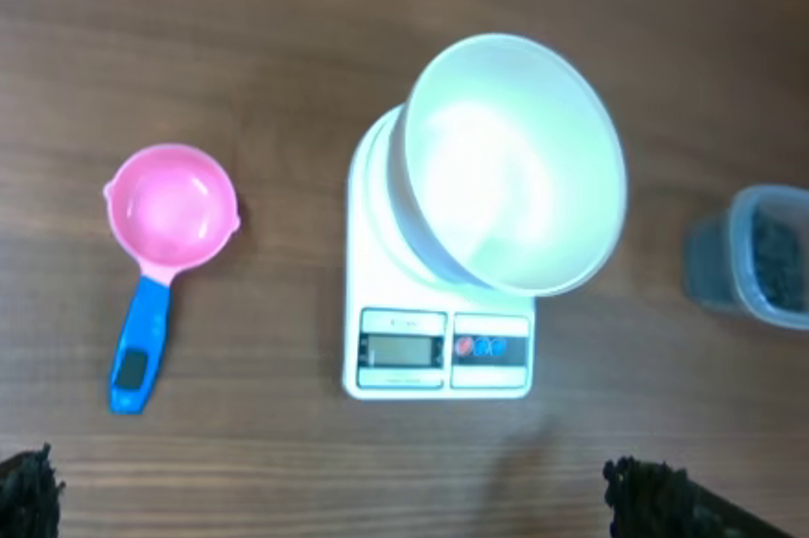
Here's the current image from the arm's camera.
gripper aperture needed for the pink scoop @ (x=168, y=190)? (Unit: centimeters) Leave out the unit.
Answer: 7.5
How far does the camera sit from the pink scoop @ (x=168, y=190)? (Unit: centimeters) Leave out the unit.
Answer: 38.0
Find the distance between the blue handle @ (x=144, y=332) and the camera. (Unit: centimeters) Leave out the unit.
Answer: 35.3
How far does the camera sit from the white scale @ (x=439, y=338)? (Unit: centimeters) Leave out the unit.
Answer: 42.7
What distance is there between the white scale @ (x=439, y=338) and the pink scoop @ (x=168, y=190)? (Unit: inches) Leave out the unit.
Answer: 8.3
